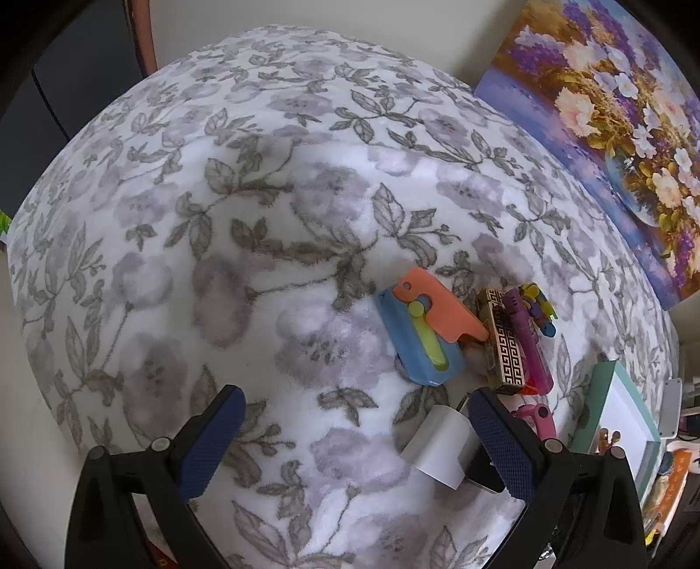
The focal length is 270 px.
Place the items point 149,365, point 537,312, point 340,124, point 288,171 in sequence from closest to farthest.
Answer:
1. point 149,365
2. point 537,312
3. point 288,171
4. point 340,124

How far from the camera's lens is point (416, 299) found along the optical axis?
0.531ft

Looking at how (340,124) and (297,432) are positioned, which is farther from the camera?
(340,124)

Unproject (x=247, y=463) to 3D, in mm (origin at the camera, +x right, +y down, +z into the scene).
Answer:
(-66, 96, 137)

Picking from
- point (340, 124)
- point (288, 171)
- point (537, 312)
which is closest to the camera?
point (537, 312)

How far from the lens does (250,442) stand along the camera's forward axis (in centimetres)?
14.1

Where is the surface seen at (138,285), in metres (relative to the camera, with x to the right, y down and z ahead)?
(-0.160, -0.017, 0.152)

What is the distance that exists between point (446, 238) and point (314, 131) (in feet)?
0.514

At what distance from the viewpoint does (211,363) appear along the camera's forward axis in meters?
0.149

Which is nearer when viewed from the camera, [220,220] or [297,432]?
[297,432]

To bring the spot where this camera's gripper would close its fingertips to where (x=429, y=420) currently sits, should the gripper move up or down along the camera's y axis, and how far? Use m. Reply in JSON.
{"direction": "down", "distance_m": 0.033}

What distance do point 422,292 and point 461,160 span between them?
0.172 m

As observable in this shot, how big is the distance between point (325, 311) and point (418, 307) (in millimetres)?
58

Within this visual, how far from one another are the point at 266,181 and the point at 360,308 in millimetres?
125

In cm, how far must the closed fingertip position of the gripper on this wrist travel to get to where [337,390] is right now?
3.3

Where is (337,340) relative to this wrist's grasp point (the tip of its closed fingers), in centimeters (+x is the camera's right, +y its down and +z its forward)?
(-1.1, -1.4, 3.6)

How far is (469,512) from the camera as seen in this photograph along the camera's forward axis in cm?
14.5

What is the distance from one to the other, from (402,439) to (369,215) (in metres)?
0.159

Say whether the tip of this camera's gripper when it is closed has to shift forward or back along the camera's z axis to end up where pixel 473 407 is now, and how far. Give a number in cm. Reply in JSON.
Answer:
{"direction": "back", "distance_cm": 2.7}

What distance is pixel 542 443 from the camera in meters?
0.063

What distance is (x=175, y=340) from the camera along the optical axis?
0.148m

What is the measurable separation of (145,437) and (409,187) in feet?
0.919

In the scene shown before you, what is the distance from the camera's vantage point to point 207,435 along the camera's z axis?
0.244 feet

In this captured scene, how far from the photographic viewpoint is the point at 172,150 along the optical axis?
18.7cm

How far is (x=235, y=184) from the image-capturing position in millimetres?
184

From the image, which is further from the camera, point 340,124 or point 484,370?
point 340,124

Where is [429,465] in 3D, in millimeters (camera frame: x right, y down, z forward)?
(42, 88, 128)
